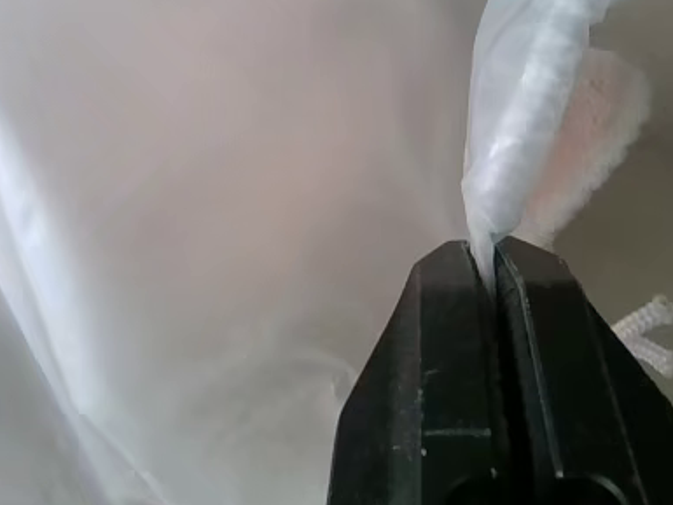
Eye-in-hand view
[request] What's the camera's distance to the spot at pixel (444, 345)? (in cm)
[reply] It's about 6.8 cm away.
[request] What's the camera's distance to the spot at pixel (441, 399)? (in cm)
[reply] It's about 6.3 cm away.
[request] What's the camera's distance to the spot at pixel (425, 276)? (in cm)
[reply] It's about 7.9 cm away.
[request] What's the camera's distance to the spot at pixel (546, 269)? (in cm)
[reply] It's about 7.5 cm away.
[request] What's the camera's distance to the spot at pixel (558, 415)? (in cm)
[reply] It's about 5.9 cm away.
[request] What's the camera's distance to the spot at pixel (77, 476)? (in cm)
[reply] It's about 14.1 cm away.
